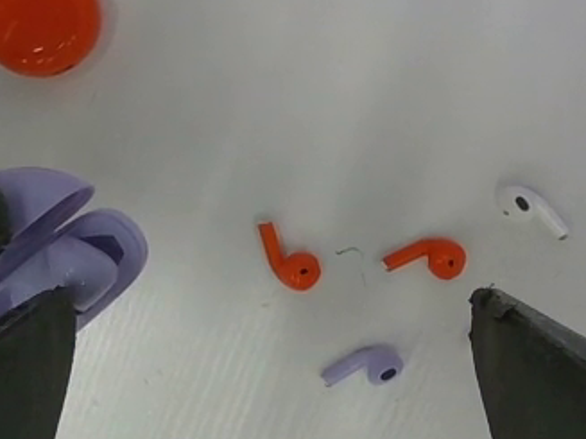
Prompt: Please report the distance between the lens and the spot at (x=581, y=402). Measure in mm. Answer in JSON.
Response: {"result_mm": 97}

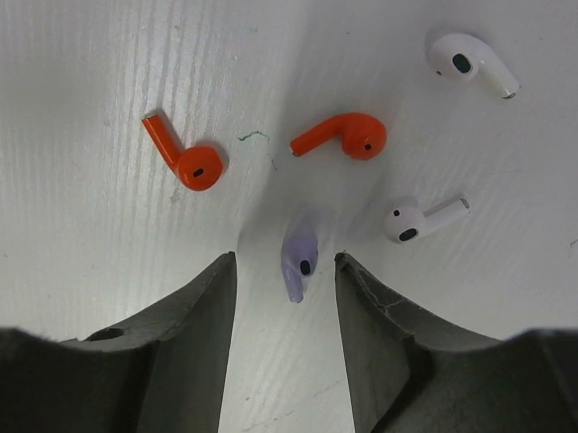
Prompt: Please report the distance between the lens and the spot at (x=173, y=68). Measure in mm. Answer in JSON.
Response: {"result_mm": 127}

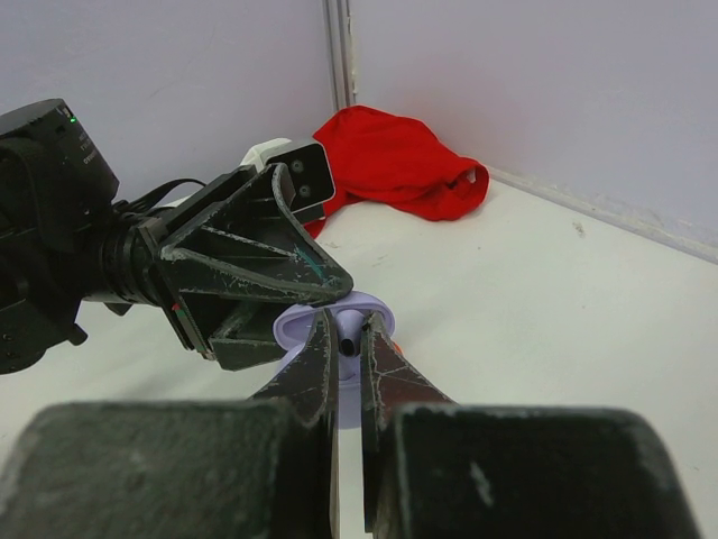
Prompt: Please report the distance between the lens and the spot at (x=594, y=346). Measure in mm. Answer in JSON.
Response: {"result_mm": 375}

